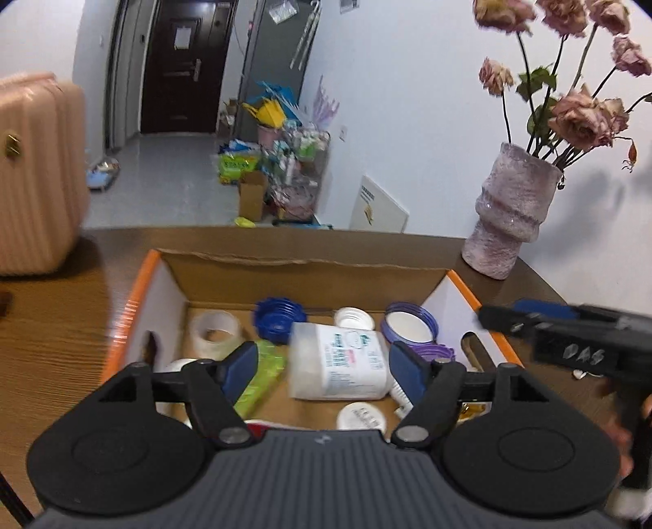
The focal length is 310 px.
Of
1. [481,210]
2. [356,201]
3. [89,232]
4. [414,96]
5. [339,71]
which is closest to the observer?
[89,232]

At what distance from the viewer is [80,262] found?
0.313 m

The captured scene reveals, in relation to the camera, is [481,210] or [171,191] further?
[171,191]

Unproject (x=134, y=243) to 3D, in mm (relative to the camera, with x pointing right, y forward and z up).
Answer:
(-271, 372, 39)

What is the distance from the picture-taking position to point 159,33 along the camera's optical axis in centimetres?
276.8

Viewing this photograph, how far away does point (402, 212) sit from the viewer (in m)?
1.151

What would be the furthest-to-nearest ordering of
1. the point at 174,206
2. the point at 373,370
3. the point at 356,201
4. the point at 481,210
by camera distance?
the point at 174,206
the point at 356,201
the point at 481,210
the point at 373,370

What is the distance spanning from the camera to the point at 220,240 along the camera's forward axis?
1.386 feet

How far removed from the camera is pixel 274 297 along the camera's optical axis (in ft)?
1.041

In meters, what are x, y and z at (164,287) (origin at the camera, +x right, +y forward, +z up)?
(-0.147, 0.252, -0.015)

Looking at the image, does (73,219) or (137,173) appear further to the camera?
(137,173)

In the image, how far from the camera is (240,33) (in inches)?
125.07

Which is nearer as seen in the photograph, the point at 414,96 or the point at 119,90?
the point at 414,96

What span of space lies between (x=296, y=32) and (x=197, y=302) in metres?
2.841

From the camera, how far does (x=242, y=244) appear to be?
1.394 ft

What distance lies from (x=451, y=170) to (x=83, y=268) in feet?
3.273

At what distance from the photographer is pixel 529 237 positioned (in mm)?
443

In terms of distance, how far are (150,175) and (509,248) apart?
2913mm

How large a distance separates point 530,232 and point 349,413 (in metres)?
0.433

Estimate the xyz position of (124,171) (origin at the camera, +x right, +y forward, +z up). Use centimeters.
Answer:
(-198.7, 243.3, 98.5)

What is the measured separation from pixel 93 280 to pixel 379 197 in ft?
3.862

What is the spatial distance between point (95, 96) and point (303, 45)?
2043mm

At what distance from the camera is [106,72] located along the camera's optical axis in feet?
6.511
